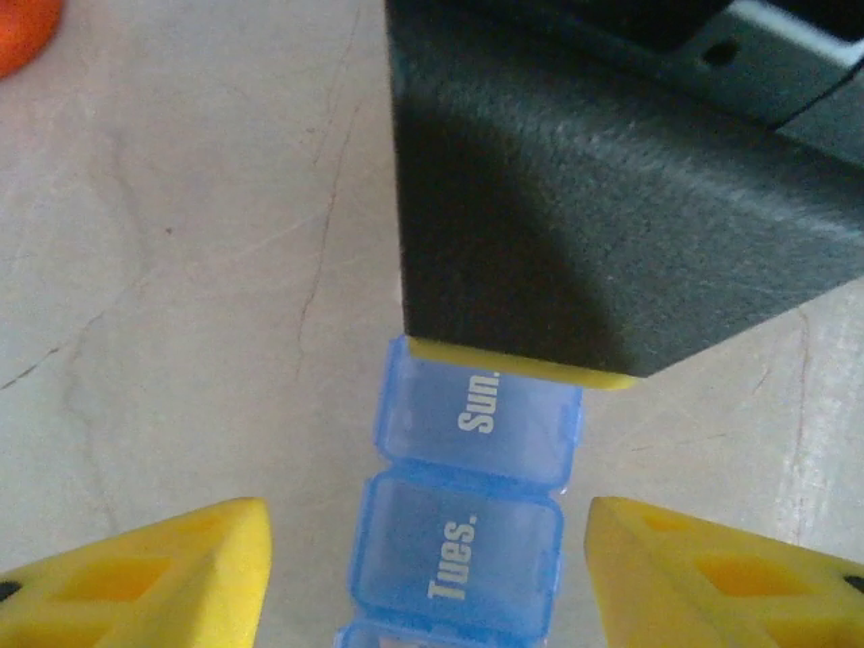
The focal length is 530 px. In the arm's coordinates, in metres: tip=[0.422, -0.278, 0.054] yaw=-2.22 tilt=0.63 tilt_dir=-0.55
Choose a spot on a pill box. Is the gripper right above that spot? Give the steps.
Pill box: at (478, 420)
Going straight down, the gripper lands at: (432, 516)
Gap right in the picture ≈ 0.009 m
Gap up in the picture ≈ 0.018 m
Picture right, in the arm's axes = (cos(yaw), sin(yaw)) = (cos(-2.22), sin(-2.22)) = (-0.605, -0.797)
Picture up, in the arm's axes = (-sin(yaw), cos(yaw)) = (0.797, -0.605)
Move = gap right * picture right + gap up * picture up = 0.009 * (-0.605, -0.797) + 0.018 * (0.797, -0.605) = (0.009, -0.018) m
Target = tip + move = (0.422, -0.278) + (0.009, -0.018) = (0.431, -0.296) m
Length of the move = sqrt(0.009^2 + (-0.018)^2) = 0.02012 m
Lined up (within 0.02 m)? 0.02012 >= 0.02, so no
